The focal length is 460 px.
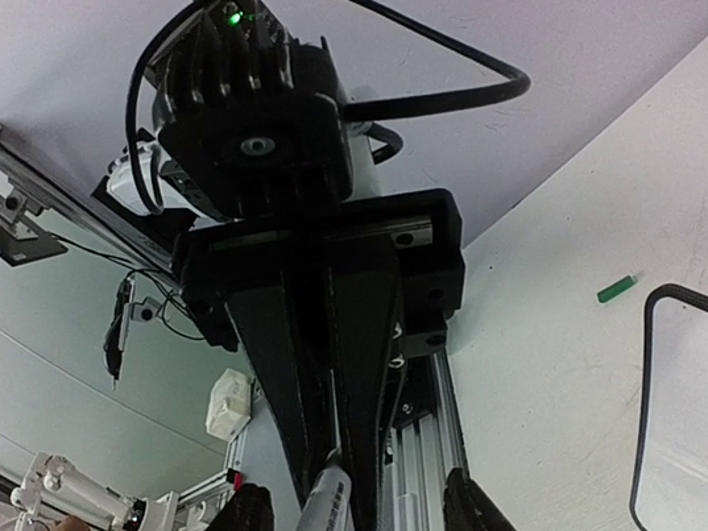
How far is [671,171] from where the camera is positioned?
0.436m

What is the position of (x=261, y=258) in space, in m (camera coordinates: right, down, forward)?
(-0.029, -0.002, 0.142)

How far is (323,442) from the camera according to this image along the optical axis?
0.122m

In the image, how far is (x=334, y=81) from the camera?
2.99 inches

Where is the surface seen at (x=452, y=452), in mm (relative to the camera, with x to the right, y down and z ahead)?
(110, 208, 468)

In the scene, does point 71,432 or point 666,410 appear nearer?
point 666,410

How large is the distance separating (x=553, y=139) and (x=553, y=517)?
50.1cm

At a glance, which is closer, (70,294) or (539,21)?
(539,21)

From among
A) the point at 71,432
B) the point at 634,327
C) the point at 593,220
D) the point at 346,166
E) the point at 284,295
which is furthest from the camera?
the point at 71,432

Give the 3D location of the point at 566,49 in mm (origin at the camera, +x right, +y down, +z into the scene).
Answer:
(287, -295, 524)

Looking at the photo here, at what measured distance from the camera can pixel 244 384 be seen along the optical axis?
3.221ft

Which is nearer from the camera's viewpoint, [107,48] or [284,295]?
[284,295]

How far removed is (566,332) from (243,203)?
1.436ft

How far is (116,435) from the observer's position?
172.7cm

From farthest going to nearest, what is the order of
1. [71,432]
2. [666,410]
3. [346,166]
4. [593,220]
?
[71,432]
[593,220]
[666,410]
[346,166]

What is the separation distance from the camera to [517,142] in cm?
61.0

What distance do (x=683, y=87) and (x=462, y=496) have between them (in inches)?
25.50

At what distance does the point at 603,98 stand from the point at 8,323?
6.238ft

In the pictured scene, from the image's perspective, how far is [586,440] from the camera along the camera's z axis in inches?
14.20

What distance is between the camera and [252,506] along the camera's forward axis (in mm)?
83

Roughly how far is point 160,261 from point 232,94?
72.6 cm

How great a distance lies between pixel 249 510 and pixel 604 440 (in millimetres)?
377

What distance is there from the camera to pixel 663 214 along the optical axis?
421 millimetres
